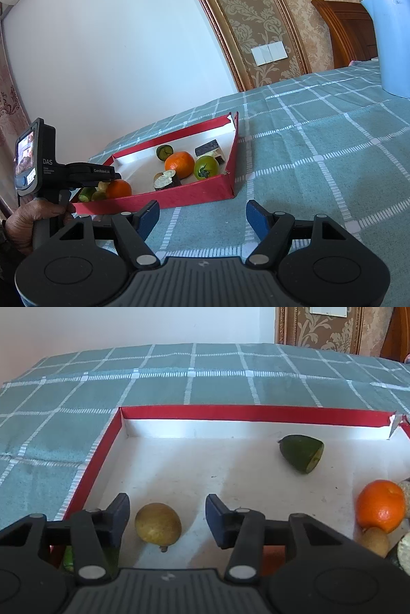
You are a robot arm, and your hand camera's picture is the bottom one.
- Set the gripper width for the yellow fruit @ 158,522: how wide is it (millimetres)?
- Roughly 30 mm.
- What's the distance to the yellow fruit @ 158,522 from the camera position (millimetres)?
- Roughly 145 mm.
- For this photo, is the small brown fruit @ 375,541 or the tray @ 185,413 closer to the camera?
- The small brown fruit.
